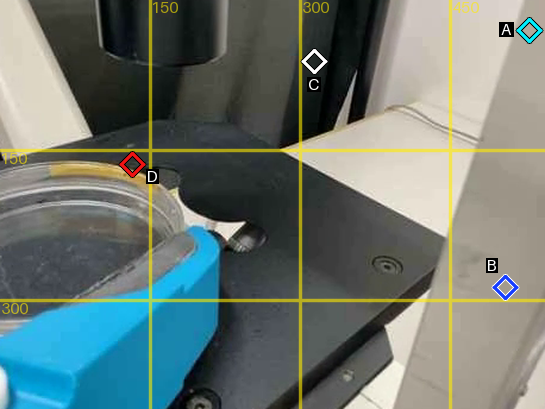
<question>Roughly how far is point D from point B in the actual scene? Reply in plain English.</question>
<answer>Around 20.0 centimeters, point to point.</answer>
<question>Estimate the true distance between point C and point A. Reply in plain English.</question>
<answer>Roughly 96.4 centimeters.</answer>
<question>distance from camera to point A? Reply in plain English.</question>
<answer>It's 8.7 centimeters away.</answer>
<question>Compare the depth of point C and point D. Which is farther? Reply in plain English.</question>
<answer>Point C.</answer>
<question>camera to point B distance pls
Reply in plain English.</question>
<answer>Point B sits about 10.8 centimeters away.</answer>
